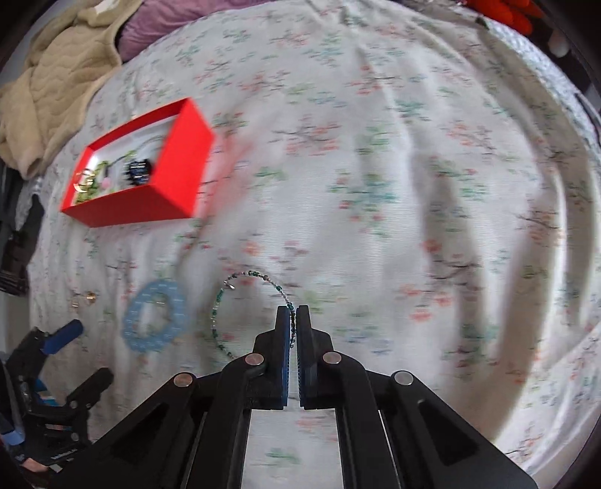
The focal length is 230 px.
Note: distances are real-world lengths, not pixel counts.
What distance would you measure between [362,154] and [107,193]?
0.766 feet

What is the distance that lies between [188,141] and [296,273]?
0.135m

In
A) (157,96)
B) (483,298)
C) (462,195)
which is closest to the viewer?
(483,298)

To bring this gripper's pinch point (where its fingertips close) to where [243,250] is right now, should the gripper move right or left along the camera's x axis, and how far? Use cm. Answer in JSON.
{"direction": "left", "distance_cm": 3.6}

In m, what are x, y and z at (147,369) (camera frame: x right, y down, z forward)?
(-0.124, 0.098, 0.149)

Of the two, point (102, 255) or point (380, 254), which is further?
point (102, 255)

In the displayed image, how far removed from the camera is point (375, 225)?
0.467ft

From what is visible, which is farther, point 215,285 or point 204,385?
point 215,285

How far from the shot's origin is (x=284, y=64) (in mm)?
200

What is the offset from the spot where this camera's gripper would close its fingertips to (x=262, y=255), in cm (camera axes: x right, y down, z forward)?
(-2.2, -3.5, 2.0)

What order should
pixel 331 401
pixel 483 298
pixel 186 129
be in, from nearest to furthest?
pixel 331 401 < pixel 483 298 < pixel 186 129

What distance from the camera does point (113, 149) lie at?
0.593ft

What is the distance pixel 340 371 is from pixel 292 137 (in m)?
0.171

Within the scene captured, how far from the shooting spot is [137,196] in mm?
139

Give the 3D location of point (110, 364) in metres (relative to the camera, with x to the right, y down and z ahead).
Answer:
(-0.183, 0.110, 0.155)

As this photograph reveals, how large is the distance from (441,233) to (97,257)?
1.073 ft

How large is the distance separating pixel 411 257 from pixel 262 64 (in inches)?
10.57

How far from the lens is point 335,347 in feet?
0.420

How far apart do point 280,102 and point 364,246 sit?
0.160 meters

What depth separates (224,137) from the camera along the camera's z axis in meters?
0.194

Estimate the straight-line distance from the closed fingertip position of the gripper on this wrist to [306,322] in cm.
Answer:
2.5

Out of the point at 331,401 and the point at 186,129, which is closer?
the point at 331,401

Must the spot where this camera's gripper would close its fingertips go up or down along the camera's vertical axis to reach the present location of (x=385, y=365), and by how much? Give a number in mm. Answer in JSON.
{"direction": "down", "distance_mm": 29}

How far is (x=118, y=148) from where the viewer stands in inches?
7.07

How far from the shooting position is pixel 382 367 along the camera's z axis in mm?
117

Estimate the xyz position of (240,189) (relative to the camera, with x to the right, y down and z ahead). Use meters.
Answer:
(-0.041, -0.049, 0.166)

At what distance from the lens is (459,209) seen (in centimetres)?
12.8
